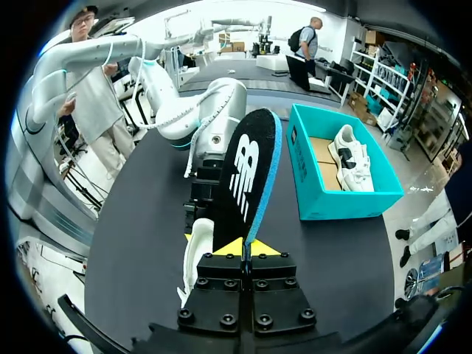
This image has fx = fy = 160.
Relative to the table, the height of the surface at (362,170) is 0.086 metres.
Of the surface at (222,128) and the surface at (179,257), the surface at (222,128) is higher.
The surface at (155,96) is 0.228 metres above the table.
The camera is 0.362 metres above the table.
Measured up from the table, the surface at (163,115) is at 0.220 metres.
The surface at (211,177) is 0.139 metres above the table.
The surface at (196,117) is 0.200 metres above the table.
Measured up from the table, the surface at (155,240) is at 0.000 metres.
